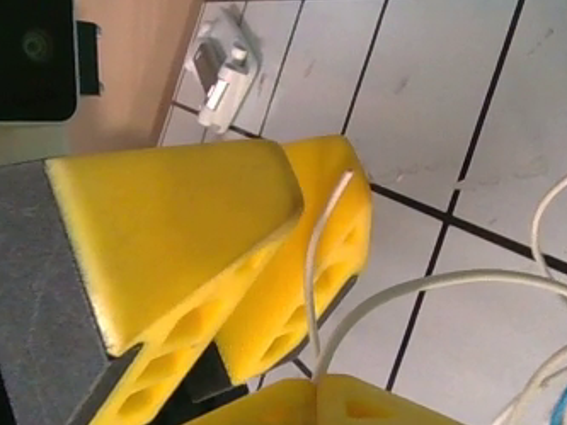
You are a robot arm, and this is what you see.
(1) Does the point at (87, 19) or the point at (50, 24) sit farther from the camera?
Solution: I think the point at (87, 19).
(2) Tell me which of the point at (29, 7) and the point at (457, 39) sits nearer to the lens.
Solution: The nearer one is the point at (29, 7).
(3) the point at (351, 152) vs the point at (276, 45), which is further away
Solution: My answer is the point at (276, 45).
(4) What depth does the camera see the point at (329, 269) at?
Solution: Estimated at 0.14 m.
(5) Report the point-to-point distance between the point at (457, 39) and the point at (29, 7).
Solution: Roughly 0.19 m.
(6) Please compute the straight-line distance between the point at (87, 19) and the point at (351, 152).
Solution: 0.59 m
